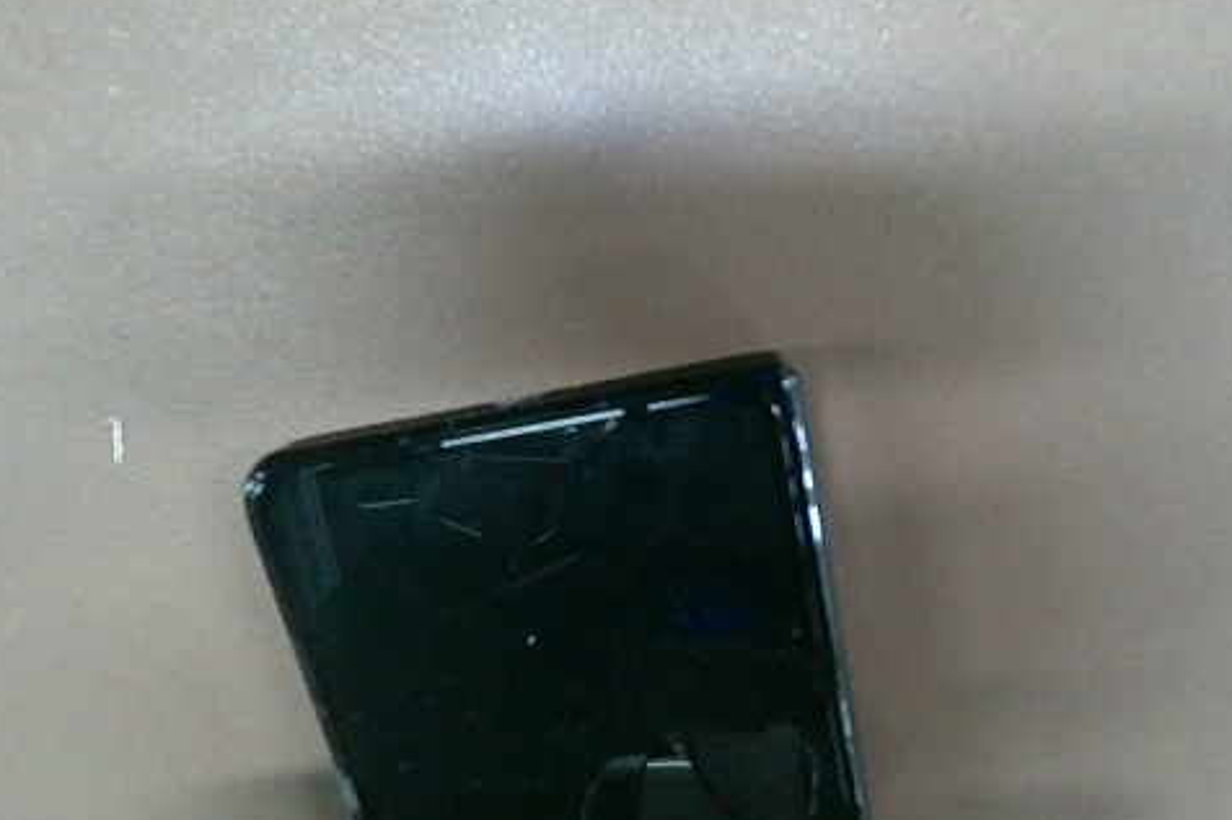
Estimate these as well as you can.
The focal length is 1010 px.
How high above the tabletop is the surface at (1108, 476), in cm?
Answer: 0.0 cm
